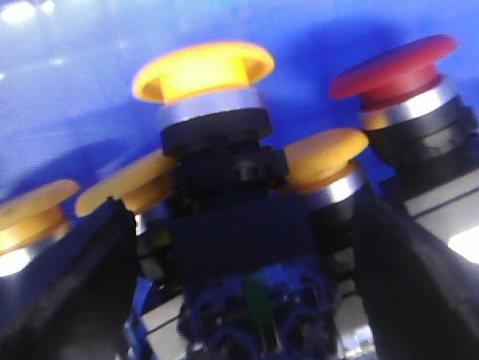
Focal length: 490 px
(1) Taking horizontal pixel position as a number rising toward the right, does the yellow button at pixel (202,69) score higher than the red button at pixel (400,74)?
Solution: No
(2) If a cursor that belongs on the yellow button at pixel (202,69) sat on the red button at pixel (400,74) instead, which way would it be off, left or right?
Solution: Right
